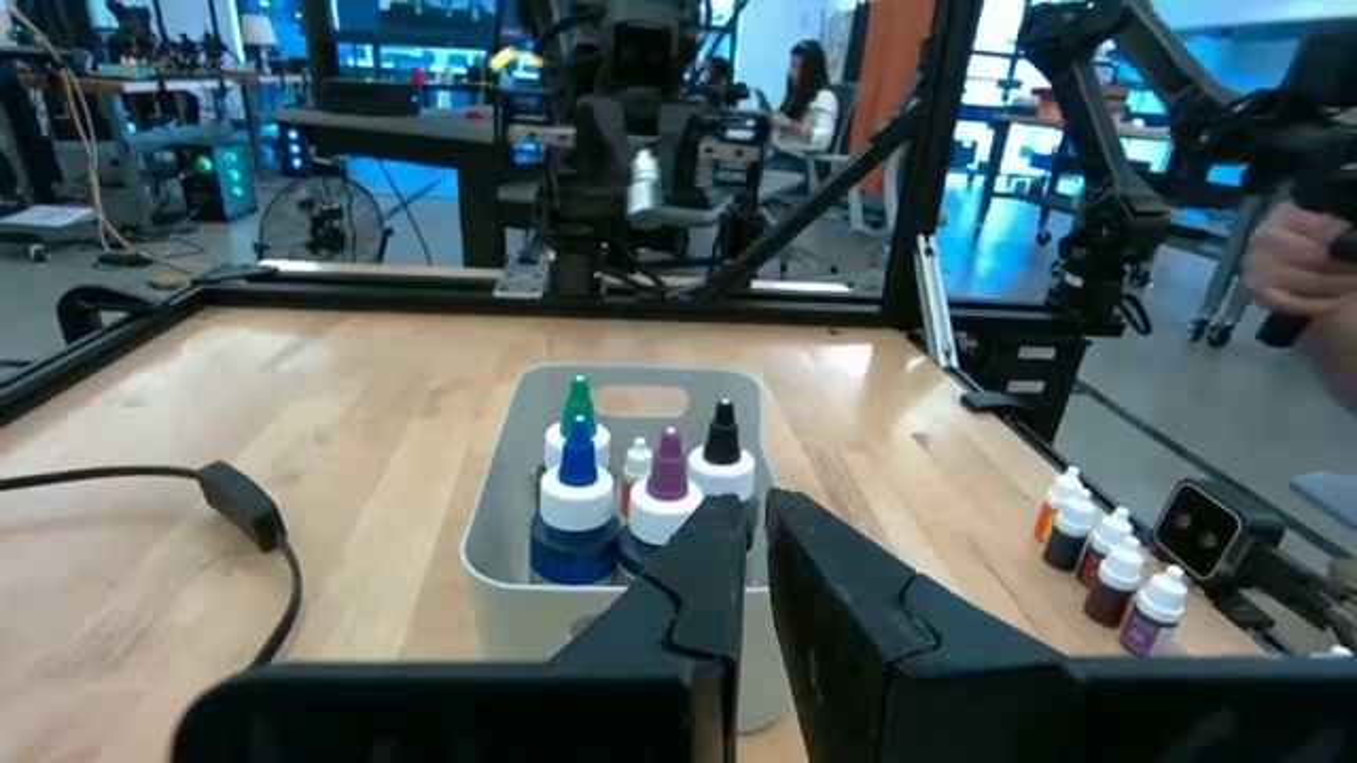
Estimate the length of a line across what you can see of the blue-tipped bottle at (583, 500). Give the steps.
Real size: about 2.8 cm
Edges: (539, 500), (613, 500)
Apparent size = 613 - 539 = 74 px
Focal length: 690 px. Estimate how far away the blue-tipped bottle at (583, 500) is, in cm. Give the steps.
Distance from the camera = focal length * real size / apparent size = 690 * 2.8 / 74 = 26.1 cm
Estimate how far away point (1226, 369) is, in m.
3.150
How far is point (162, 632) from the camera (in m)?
0.304
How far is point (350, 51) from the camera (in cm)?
111.9
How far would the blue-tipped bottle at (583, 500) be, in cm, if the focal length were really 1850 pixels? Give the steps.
Distance from the camera = focal length * real size / apparent size = 1850 * 2.8 / 74 = 70.0 cm
